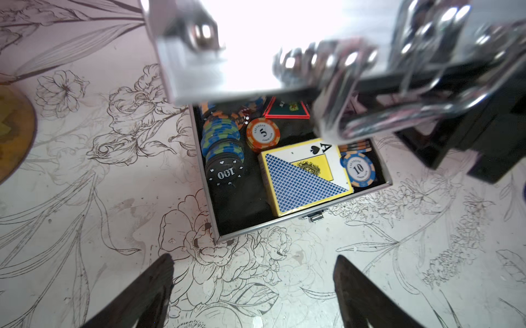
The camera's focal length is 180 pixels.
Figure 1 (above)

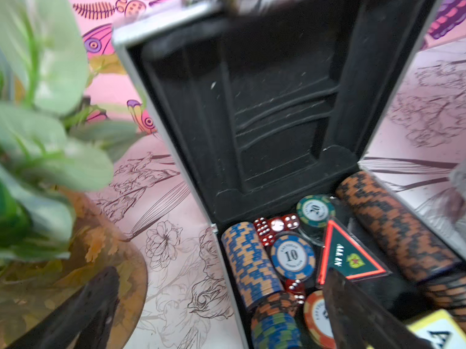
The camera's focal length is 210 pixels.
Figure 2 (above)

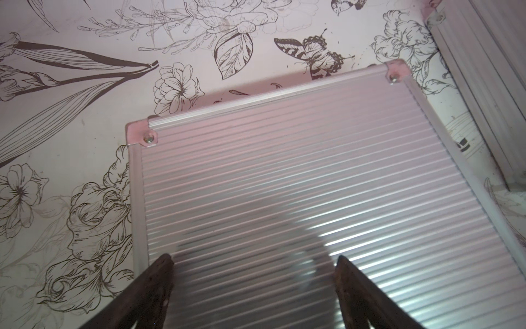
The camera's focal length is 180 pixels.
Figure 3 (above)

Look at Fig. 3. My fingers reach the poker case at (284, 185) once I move 0.019 metres right, 0.022 metres up and 0.036 metres forward.
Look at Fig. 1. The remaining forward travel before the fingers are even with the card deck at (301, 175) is 0.105 metres.
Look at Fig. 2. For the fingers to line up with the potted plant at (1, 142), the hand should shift 0.068 metres left.
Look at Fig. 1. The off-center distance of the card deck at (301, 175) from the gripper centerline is 0.050 metres right.
